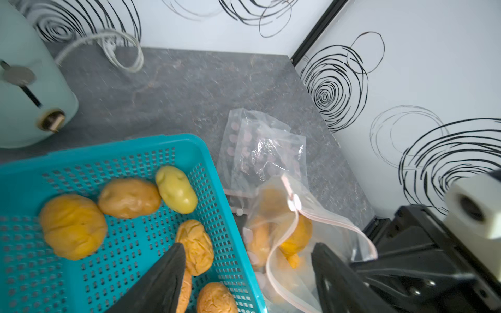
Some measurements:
If the teal basket at (47, 283) is your reference, is the yellow-green potato up or down in this image?

up

From the camera's view, compared with the teal basket at (47, 283), is the yellow-green potato right or left?

right

Can you tell me whether moving the gripper 10 in forward would bring its fingertips beyond the yellow-green potato? Answer yes or no.

Yes.

